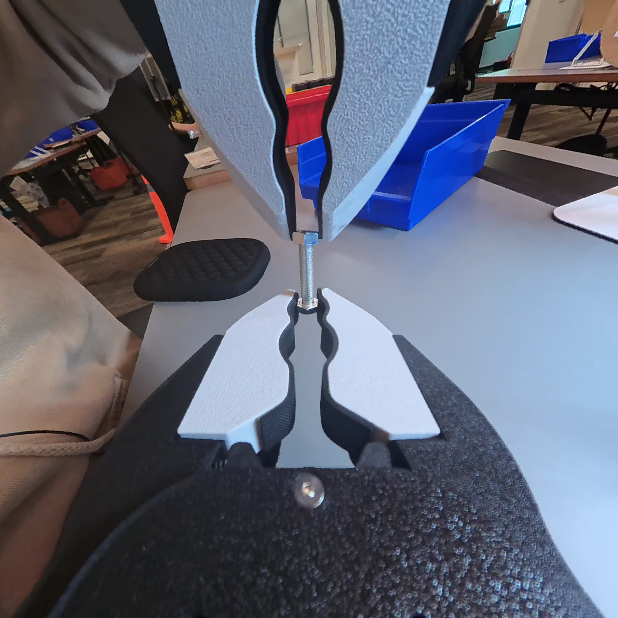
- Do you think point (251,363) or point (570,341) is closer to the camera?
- Point (251,363) is in front.
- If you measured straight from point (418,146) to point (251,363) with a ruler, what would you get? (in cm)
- Estimated: 62.5 cm.
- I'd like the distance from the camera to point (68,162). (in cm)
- Point (68,162) sits about 332.6 cm away.
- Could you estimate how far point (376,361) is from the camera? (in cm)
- Depth: 8.4 cm.
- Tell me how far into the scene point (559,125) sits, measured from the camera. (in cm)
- Point (559,125) sits about 293.2 cm away.
